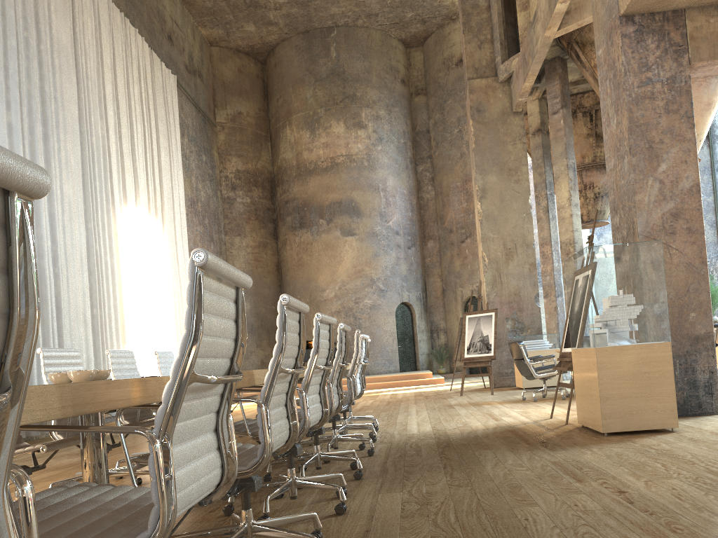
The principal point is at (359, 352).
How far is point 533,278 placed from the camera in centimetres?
1275

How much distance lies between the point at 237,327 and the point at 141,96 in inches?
562

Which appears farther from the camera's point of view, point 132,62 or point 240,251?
point 240,251

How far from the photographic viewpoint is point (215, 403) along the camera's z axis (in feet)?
5.39

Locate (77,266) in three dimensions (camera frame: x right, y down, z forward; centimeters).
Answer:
(-483, -147, 1057)

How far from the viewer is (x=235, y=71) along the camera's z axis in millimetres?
20677

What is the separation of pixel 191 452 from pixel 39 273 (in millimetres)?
9346

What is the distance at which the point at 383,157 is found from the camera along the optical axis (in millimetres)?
19961

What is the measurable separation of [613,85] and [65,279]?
8.57m

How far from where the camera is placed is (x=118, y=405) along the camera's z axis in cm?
136

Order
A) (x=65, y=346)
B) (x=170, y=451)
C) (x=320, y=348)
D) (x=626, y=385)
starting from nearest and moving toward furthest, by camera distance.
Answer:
(x=170, y=451), (x=320, y=348), (x=626, y=385), (x=65, y=346)

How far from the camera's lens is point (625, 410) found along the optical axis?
16.2 ft

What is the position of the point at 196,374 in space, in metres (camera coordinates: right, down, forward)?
(-0.34, 0.05, 1.31)

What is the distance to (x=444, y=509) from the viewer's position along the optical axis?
3032 mm

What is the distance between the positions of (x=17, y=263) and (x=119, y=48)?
14580mm

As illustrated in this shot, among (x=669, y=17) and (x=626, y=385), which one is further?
(x=669, y=17)

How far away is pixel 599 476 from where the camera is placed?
11.5 ft

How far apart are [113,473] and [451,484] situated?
2.26 metres

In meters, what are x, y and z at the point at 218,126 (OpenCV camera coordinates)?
(-4.62, -7.43, 20.27)

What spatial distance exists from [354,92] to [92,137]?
10.5m

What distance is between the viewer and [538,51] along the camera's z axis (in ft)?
33.7

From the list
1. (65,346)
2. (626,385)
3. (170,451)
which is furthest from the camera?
(65,346)

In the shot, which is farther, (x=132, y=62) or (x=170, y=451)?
(x=132, y=62)
